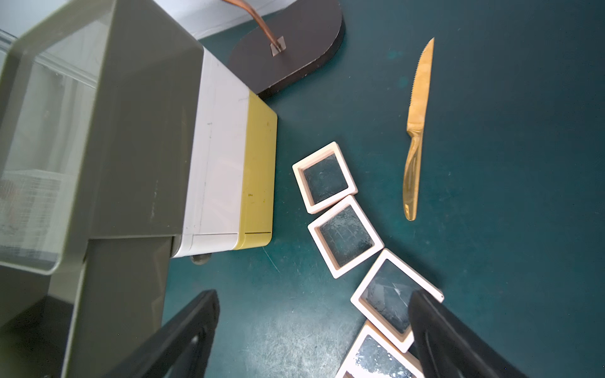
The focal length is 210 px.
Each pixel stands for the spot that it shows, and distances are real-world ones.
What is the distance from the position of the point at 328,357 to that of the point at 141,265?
23.0cm

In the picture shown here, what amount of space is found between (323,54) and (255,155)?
18.0 centimetres

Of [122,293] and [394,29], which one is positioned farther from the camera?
[394,29]

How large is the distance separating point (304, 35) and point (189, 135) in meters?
0.26

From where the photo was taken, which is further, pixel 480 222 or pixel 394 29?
pixel 394 29

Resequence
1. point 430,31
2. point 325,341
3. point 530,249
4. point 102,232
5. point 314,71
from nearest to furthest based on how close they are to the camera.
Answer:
point 102,232 < point 530,249 < point 325,341 < point 430,31 < point 314,71

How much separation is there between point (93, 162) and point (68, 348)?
103mm

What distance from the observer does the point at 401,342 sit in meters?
0.22

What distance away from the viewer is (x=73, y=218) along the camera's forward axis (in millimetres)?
124

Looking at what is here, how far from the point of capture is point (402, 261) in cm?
24.2

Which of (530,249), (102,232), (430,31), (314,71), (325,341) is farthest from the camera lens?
(314,71)

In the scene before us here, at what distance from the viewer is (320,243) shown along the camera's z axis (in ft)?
0.89

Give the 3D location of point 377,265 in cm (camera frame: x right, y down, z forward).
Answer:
(8.1, 8.6, 24.4)

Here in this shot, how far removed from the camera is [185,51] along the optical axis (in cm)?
19.3

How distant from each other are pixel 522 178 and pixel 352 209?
0.18m

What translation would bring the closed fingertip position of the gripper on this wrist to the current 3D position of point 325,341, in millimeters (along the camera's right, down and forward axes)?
(18, 131, 170)

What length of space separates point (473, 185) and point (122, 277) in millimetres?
332

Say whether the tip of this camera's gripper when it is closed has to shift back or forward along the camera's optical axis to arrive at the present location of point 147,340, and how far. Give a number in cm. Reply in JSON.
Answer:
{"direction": "back", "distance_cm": 2.9}

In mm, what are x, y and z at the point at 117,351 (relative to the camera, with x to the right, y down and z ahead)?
(-129, 106, 144)

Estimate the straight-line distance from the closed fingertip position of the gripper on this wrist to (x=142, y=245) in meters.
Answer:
0.14

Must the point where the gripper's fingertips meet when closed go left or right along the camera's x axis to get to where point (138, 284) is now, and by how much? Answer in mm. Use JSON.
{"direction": "left", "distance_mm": 129}

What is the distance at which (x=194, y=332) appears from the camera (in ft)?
0.26

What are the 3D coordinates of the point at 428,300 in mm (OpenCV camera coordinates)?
(48, 43, 84)

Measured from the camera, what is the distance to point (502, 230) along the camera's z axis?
0.22 metres

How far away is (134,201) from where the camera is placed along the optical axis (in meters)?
0.15

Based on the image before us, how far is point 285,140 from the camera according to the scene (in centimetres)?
34.2

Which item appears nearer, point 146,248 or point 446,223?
point 146,248
